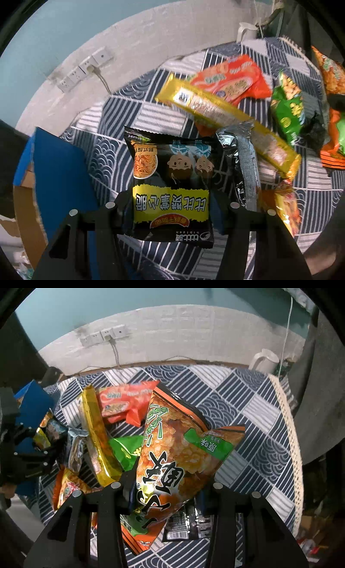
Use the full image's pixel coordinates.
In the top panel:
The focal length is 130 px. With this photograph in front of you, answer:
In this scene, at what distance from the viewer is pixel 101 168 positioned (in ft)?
0.610

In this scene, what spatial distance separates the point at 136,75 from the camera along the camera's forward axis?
690mm

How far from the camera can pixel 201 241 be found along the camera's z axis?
0.282 feet

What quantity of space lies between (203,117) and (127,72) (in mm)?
696

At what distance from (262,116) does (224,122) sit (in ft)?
0.333

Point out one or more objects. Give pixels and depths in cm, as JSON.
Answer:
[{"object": "black noodle-snack packet", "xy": [170, 183], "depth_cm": 9.5}]

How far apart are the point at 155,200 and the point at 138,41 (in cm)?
71.7

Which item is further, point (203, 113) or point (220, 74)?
point (220, 74)

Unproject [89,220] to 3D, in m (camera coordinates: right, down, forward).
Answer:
(-0.051, 0.047, 0.060)

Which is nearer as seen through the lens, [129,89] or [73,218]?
[73,218]

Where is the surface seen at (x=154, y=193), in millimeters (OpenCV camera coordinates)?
(-13, 35, 92)

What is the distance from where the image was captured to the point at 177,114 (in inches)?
7.49

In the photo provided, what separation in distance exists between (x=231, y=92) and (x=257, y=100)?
0.224 feet

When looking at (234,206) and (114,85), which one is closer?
(234,206)

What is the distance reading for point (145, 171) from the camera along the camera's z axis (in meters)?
0.096

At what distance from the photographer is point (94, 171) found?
193mm

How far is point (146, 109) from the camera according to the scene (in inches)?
7.72

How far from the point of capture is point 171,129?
7.23 inches
